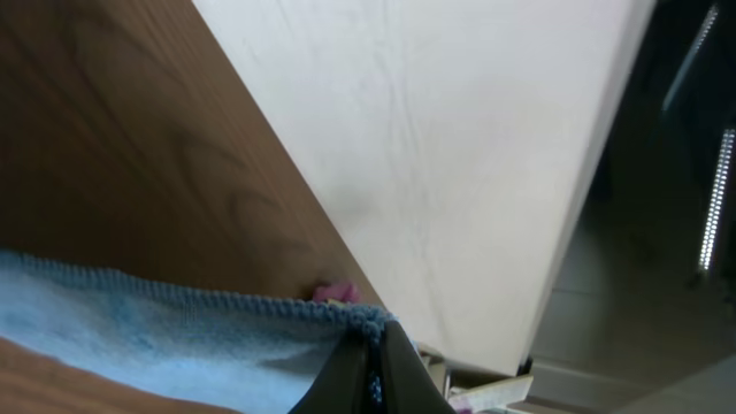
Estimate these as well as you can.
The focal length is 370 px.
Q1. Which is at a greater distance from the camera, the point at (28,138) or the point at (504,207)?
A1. the point at (504,207)

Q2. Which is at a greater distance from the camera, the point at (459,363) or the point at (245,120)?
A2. the point at (459,363)

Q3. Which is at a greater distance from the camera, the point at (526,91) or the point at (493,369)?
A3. the point at (493,369)

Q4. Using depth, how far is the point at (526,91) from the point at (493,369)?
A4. 1148 millimetres

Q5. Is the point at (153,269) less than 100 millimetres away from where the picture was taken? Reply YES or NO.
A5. NO

